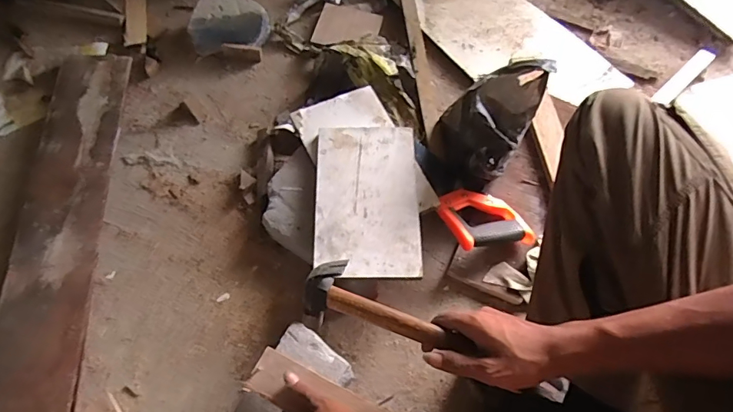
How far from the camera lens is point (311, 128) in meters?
0.746

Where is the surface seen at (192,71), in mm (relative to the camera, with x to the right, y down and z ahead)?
(-332, -256, 882)

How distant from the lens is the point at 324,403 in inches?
19.99

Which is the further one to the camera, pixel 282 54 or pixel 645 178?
pixel 282 54

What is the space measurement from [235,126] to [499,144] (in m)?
0.467

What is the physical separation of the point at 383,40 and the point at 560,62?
36.4cm

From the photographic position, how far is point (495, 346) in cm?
43.8

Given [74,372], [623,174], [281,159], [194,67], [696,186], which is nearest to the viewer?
[696,186]

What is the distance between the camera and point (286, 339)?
612 millimetres

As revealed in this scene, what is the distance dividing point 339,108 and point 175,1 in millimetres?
489

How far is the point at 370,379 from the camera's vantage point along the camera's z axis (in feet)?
2.164

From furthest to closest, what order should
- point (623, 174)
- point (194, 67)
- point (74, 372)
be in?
1. point (194, 67)
2. point (74, 372)
3. point (623, 174)

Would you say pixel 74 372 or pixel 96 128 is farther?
pixel 96 128

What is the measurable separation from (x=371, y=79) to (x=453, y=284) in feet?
1.303

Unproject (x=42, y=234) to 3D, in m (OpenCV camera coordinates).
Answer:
(-0.475, 0.042, 0.678)

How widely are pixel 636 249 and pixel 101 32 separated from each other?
0.981 metres

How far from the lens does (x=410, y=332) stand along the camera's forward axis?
486mm

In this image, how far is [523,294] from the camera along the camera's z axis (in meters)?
0.709

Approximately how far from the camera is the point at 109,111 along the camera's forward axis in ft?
2.586

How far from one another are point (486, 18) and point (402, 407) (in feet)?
2.570

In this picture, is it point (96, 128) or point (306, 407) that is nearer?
point (306, 407)

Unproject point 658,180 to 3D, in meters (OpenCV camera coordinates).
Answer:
(0.306, -0.027, 0.483)

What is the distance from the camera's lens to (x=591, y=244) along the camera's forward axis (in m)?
0.511
